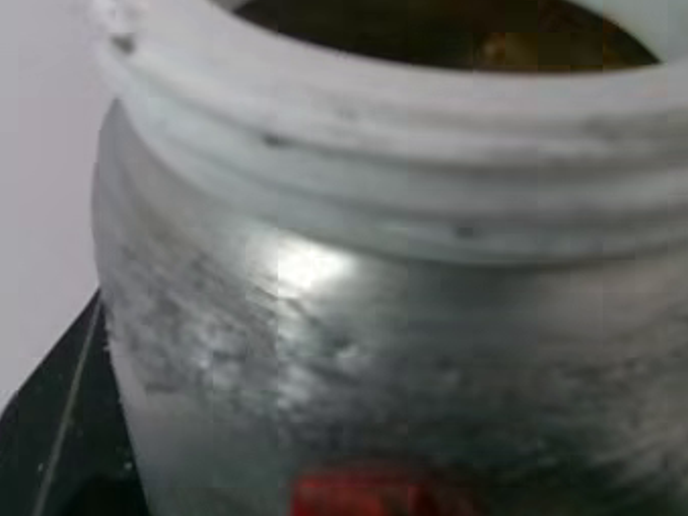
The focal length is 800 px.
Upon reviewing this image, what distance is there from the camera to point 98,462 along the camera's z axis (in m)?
0.062

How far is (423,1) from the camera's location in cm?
6.4

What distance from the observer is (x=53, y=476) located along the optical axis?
2.38 inches

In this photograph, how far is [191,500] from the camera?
0.061 m

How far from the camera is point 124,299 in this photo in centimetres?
5.9

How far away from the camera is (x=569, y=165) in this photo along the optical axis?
0.194ft

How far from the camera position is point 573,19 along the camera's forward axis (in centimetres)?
6.3

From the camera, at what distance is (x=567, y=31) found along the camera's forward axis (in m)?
0.063

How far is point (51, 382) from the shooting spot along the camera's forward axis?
0.223 ft
